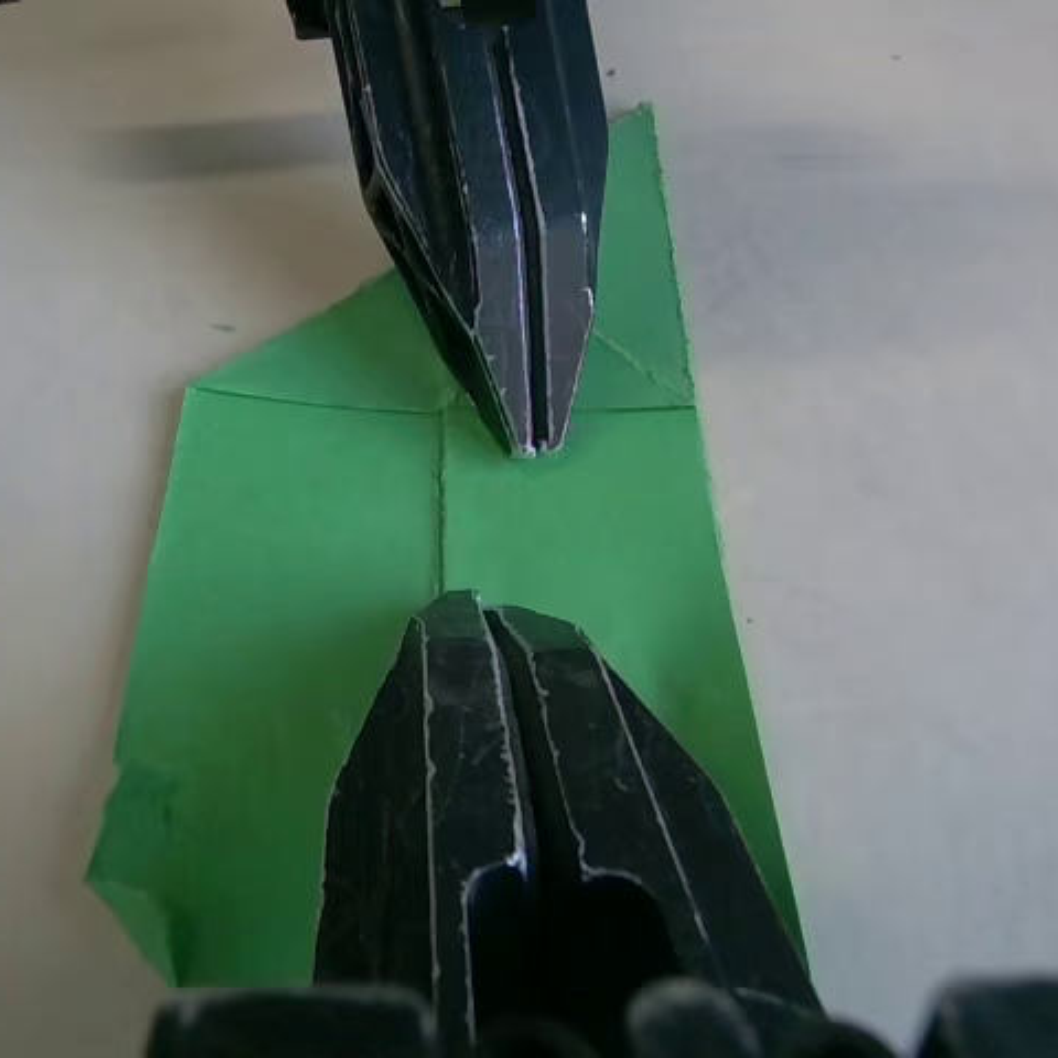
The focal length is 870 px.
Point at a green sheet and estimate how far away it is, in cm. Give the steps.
Location: (338, 494)
Endpoints: (139, 626), (712, 523)
Apparent size = √((712 - 139)² + (626 - 523)²) = 582 px
Real size ≈ 7.3 cm
Distance = focal length × real size / apparent size = 870 × 7.3 / 582 = 10.9 cm
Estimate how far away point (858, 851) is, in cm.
9.2
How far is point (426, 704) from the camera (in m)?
0.070
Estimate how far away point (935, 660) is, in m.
0.103
